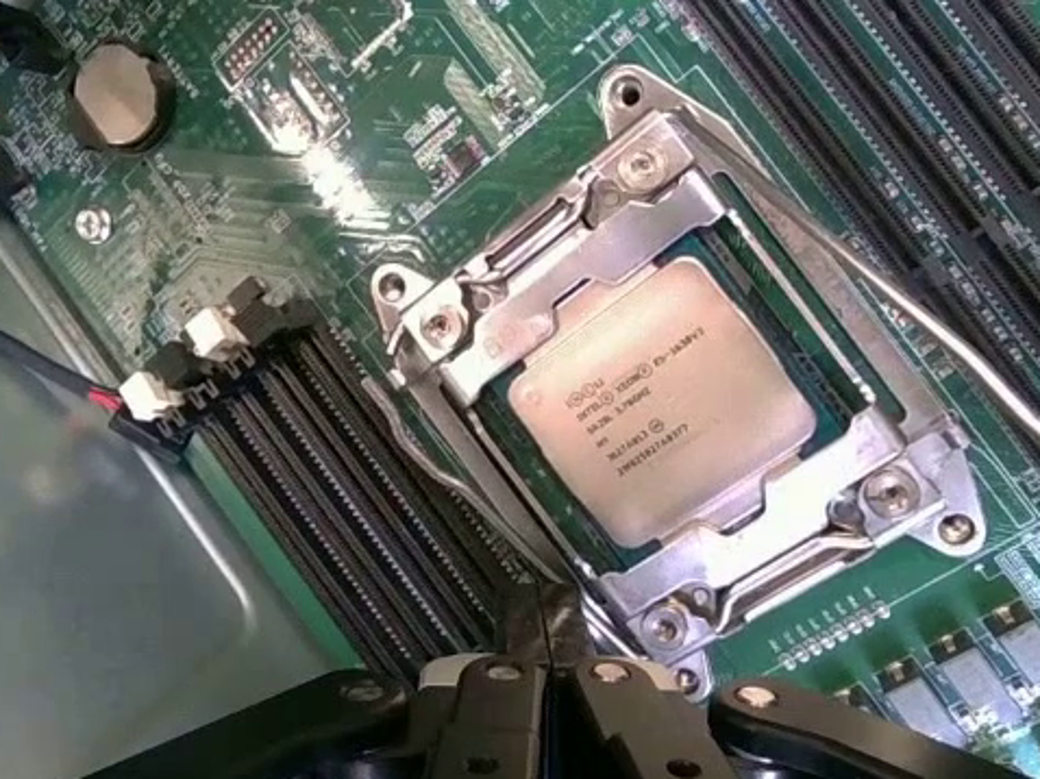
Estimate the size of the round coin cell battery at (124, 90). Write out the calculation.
True size: about 2.1 cm
Endpoints: (104, 152), (137, 51)
Apparent size = sqrt((137 - 104)^2 + (152 - 51)^2) = 106 px
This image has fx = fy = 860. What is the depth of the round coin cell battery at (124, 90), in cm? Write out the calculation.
Depth = focal length * true size / apparent size = 860 * 2.1 / 106 = 17.0 cm
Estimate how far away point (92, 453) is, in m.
0.172
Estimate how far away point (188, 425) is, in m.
0.175
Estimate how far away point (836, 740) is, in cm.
9.3
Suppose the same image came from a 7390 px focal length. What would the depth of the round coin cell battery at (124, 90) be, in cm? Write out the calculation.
Depth = focal length * true size / apparent size = 7390 * 2.1 / 106 = 146.4 cm
